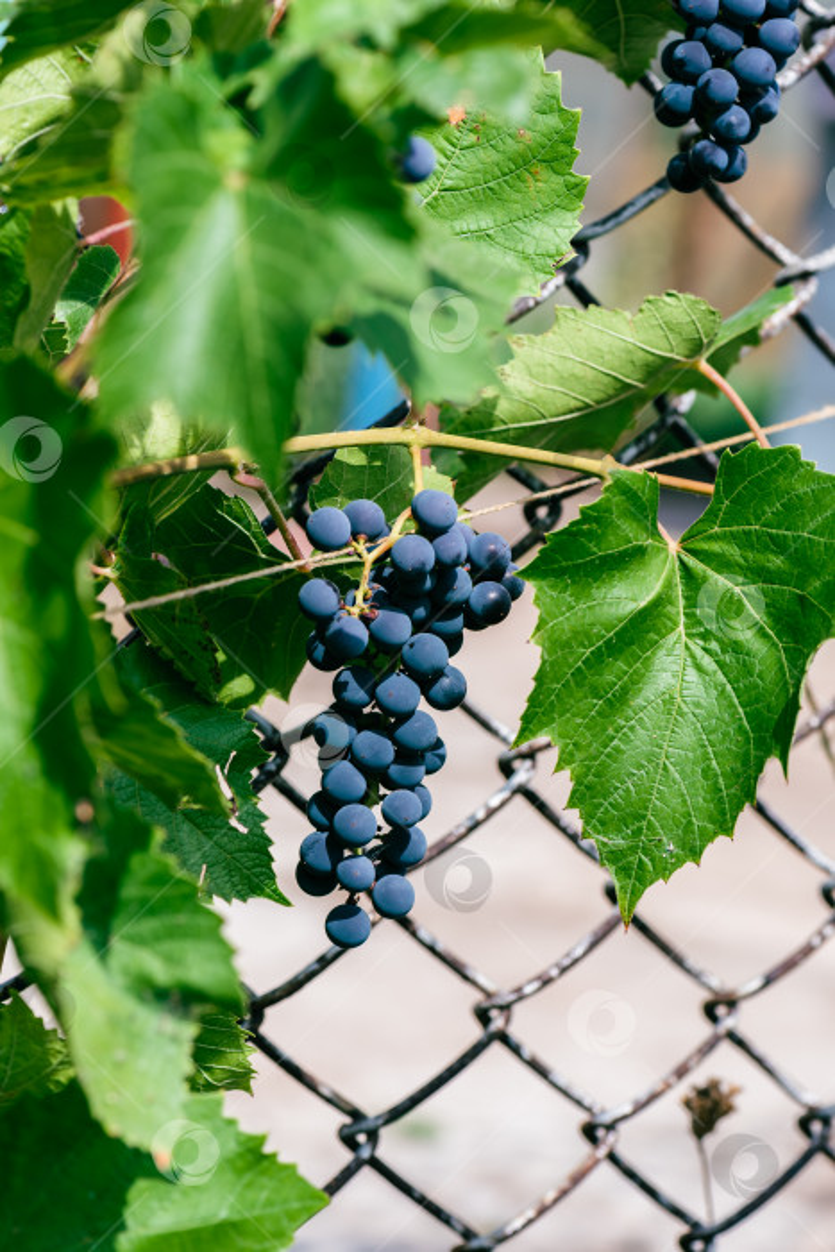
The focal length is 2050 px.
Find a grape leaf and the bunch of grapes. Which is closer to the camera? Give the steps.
Grape leaf: pixel (583, 381), depth ~ 67.5 cm
Bunch of grapes: pixel (390, 691), depth ~ 55.4 cm
Depths: 55.4 < 67.5
Closer: bunch of grapes
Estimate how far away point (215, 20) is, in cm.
46.3
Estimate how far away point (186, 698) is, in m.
0.609
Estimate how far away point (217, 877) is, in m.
0.599
